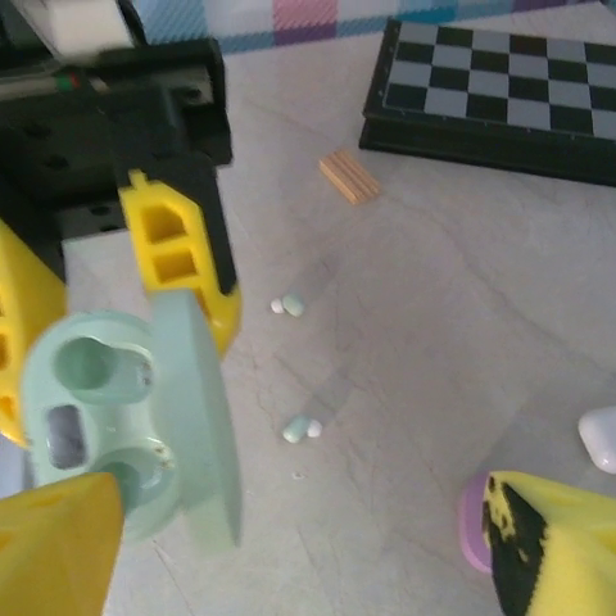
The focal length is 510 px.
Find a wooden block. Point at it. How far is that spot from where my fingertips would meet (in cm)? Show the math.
Where the fingertips would meet: at (302, 500), depth ≈ 9.3 cm
Wooden block: at (344, 172), depth ≈ 48.8 cm
Forward = object depth - fingertip depth = 48.8 - 9.3 = 39.5 cm
Right of the fingertips ≈ 4.7 cm
Down from the fingertips ≈ -16.8 cm
Straight-line distance = √(forward² + right² + down²) = √(39.5² + 4.7² + (-16.8)²) = 43.2 cm
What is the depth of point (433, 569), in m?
0.316
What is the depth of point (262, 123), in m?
0.548
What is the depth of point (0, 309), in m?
0.132
